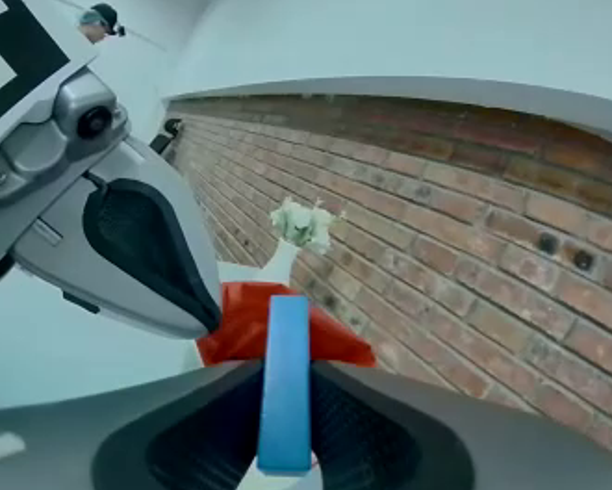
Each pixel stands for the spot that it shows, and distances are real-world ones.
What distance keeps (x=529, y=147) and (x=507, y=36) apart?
22.4cm

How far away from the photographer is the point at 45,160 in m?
0.09

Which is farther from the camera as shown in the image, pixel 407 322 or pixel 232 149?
pixel 232 149

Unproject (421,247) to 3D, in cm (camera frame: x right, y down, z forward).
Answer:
(26.3, 0.8, 61.6)

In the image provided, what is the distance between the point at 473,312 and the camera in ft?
1.67

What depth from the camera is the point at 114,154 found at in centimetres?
12.4

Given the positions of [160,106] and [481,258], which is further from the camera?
[160,106]

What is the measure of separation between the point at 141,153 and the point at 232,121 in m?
1.61

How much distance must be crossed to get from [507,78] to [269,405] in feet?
1.94

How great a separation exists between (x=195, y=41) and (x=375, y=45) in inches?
116.43

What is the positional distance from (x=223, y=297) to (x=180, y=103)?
132.82 inches

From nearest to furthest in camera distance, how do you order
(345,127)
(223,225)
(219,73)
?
(345,127) → (223,225) → (219,73)

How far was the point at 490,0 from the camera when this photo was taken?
412 mm

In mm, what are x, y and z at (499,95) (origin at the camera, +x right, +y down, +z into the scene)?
(382, -285, 447)

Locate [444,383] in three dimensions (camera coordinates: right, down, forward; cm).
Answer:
(27.9, 28.1, 51.3)

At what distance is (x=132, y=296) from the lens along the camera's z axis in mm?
116

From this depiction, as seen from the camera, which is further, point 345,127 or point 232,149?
point 232,149

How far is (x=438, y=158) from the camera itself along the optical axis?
0.62 metres

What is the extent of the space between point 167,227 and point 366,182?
2.258 feet

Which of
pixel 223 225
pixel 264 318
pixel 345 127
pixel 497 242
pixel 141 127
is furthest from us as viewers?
pixel 141 127

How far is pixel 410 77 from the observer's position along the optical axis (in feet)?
1.81

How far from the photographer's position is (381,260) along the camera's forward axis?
0.69 metres

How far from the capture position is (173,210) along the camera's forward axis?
0.14 m
